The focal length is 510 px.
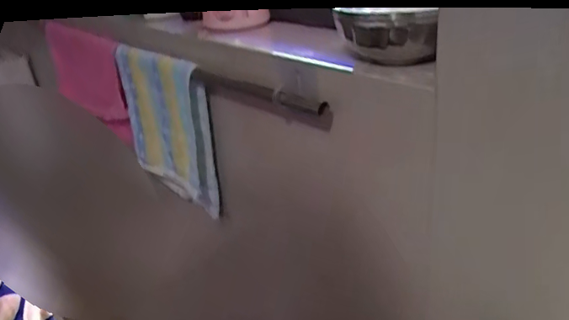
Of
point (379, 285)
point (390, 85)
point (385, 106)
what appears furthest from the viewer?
point (379, 285)

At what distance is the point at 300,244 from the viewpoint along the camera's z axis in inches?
34.97

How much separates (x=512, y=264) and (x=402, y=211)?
0.145 meters

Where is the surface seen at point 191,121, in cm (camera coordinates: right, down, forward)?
(-13.6, -5.6, 74.9)

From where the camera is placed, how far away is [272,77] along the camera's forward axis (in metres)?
0.603

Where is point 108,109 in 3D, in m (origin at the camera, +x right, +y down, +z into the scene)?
(-0.348, -0.100, 1.010)

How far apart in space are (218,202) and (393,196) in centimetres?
33.0

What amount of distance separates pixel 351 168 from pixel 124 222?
1049 mm

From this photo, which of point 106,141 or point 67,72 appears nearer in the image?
point 67,72

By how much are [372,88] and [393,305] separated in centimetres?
38.0

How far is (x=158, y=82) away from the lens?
0.788m

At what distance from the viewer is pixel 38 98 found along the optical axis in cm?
149.0

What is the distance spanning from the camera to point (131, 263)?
1.497m

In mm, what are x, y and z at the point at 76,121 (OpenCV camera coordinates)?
(-607, -112, 1492)

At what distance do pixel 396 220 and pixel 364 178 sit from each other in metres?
0.073

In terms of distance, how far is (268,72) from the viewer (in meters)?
0.622

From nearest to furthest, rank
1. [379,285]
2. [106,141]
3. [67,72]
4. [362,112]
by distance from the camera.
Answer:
[362,112] < [379,285] < [67,72] < [106,141]

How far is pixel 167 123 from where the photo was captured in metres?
0.804

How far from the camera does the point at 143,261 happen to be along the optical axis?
1.483 m

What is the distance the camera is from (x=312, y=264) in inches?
34.97

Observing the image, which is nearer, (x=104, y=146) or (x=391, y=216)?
(x=391, y=216)

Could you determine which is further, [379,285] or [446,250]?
[379,285]

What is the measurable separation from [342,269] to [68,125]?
1.031 m
